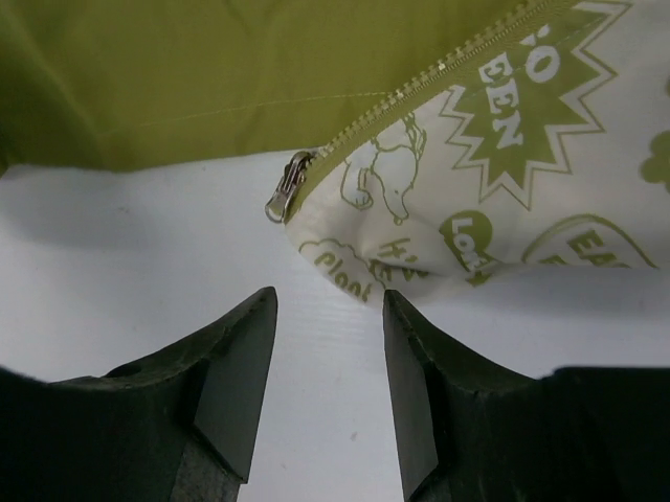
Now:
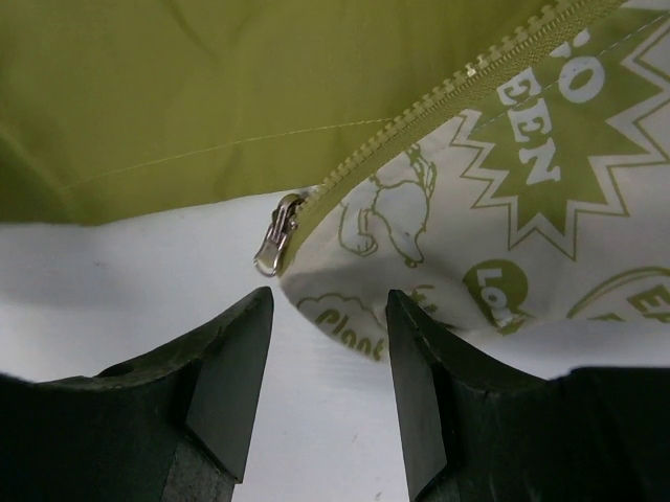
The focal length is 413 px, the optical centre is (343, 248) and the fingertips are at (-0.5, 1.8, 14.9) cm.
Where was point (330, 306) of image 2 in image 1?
[328, 250]
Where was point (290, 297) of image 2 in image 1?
[293, 242]
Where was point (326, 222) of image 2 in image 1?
[330, 177]
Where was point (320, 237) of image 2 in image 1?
[324, 190]
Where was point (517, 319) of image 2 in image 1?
[484, 265]
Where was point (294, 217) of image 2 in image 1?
[304, 170]
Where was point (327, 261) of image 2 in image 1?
[329, 211]
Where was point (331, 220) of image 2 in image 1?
[335, 175]
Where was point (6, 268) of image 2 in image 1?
[37, 209]
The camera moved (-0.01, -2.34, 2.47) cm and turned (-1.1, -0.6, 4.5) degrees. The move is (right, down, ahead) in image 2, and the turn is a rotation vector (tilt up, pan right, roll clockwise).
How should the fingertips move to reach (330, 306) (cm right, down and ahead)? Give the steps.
In image 1: (328, 250)
Lens distortion: small
Without the rotation = (328, 250) rotated by (1.1, 0.6, -4.5) degrees = (332, 243)
Parallax in y = 243 − 306 = -63 px
Pixels from centre = 243 − 248 = -5 px
Depth = (focal length × move down − pixels from centre × move ahead) ÷ parallax = (413 × (-2.34) − (-5) × 2.47) ÷ (-63) = (-966.42 − (-12.35)) ÷ (-63) = -954.07 ÷ (-63) = 15.1 cm
Right of the camera = (x − centre x) × depth ÷ focal length = (330 − 343) × 15.1 ÷ 413 = -0.5 cm
Down from the camera = (y − centre y) × depth ÷ focal length = (306 − 248) × 15.1 ÷ 413 = 2.1 cm
From the fingertips = (right, down, depth) − fingertips = (-0.5, 2.1, 15.1) − (-0.5, 1.8, 14.9) = (0.0, 0.3, 0.2) cm
Between the fingers? yes
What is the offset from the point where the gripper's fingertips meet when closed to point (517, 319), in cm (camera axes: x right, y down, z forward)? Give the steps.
In image 1: (484, 265)
Lens distortion: small
Without the rotation = (484, 265) rotated by (1.1, 0.6, -4.5) degrees = (489, 246)
Parallax in y = 246 − 319 = -73 px
Pixels from centre = 246 − 248 = -2 px
Depth = (focal length × move down − pixels from centre × move ahead) ÷ parallax = (413 × (-2.34) − (-2) × 2.47) ÷ (-73) = (-966.42 − (-4.94)) ÷ (-73) = -961.48 ÷ (-73) = 13.2 cm
Right of the camera = (x − centre x) × depth ÷ focal length = (517 − 343) × 13.2 ÷ 413 = 5.6 cm
Down from the camera = (y − centre y) × depth ÷ focal length = (319 − 248) × 13.2 ÷ 413 = 2.3 cm
From the fingertips = (right, down, depth) − fingertips = (5.6, 2.3, 13.2) − (-0.5, 1.8, 14.9) = (6.1, 0.5, -1.7) cm
Between the fingers? no
